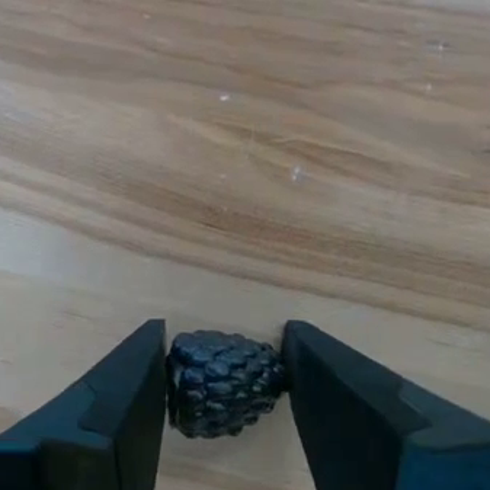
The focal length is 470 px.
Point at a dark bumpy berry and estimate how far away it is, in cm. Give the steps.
Pixel: (221, 386)
Edge pixels: (226, 333), (226, 435)
Apparent size = 435 - 333 = 102 px
Physical size ~ 2.1 cm
Distance = focal length * physical size / apparent size = 470 * 2.1 / 102 = 9.7 cm
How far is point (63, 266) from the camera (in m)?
0.114
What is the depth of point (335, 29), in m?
0.098
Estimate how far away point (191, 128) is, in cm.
10.6
